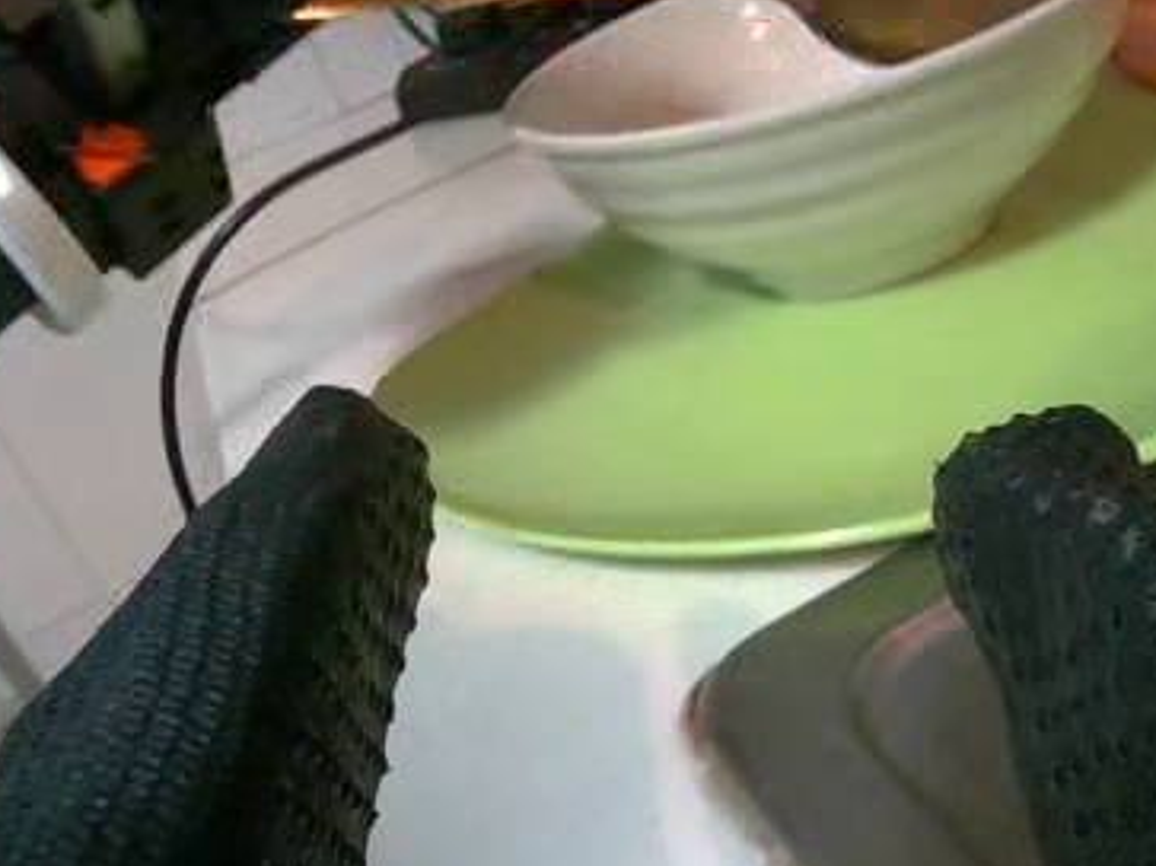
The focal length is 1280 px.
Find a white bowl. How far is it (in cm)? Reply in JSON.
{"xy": [797, 167], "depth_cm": 25.6}
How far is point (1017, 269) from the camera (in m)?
0.295
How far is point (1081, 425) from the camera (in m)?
0.096
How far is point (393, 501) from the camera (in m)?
0.091
